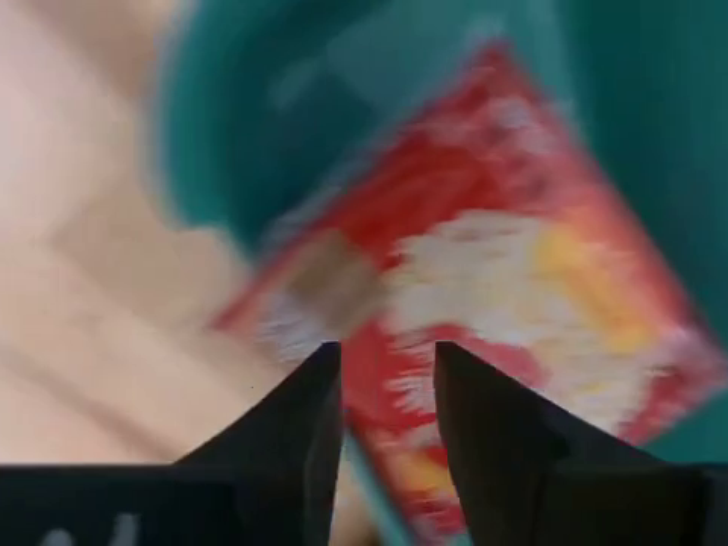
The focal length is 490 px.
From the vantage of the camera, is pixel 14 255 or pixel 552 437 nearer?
pixel 552 437

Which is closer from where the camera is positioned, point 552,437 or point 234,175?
point 552,437

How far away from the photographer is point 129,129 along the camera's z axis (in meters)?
0.184

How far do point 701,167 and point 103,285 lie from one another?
0.250m

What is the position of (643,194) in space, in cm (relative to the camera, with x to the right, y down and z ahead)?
(13.0, -3.6, 23.2)

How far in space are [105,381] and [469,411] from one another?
0.189m

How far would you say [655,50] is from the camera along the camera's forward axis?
0.198m

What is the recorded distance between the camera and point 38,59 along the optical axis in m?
0.169

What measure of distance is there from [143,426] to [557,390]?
18.3 centimetres

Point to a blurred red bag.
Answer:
[502,288]

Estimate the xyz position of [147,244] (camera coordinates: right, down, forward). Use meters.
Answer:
(-0.090, -0.012, 0.200)

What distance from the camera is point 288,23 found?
182 mm

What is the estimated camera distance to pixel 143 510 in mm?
34

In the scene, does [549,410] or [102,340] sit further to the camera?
[102,340]

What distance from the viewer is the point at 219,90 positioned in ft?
0.607

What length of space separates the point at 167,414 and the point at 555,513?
0.209 meters

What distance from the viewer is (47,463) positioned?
8.54 inches

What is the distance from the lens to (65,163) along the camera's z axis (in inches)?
7.15
